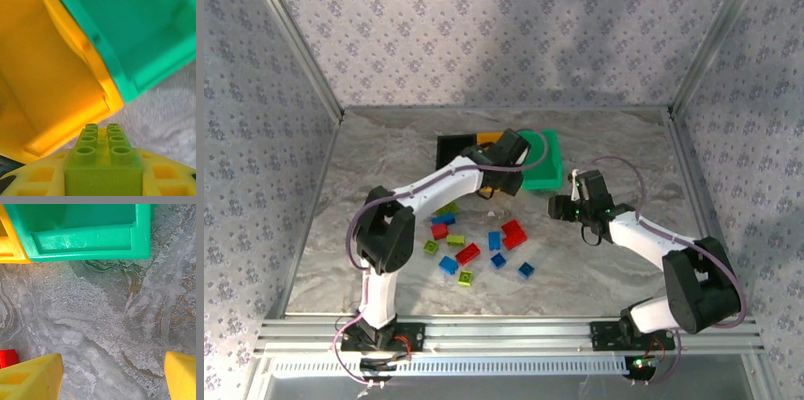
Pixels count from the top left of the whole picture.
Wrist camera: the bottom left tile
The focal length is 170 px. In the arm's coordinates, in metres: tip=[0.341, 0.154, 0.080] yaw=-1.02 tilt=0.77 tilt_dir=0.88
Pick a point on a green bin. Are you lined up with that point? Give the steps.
Green bin: at (82, 229)
Spot straight below the gripper: (134, 354)
Gap right in the picture ≈ -0.030 m
Gap up in the picture ≈ 0.103 m
Picture right, in the arm's axes = (cos(yaw), sin(yaw)) = (cos(-1.02), sin(-1.02)) = (0.523, -0.852)
Picture up, in the arm's axes = (-sin(yaw), cos(yaw)) = (0.852, 0.523)
Move = gap right × picture right + gap up × picture up = -0.030 × (0.523, -0.852) + 0.103 × (0.852, 0.523) = (0.072, 0.079) m
Target = tip + move = (0.341, 0.154) + (0.072, 0.079) = (0.413, 0.233) m
Length of the move = √(0.072² + 0.079²) = 0.107 m
Lined up (within 0.02 m)? 0.107 ≥ 0.02, so no
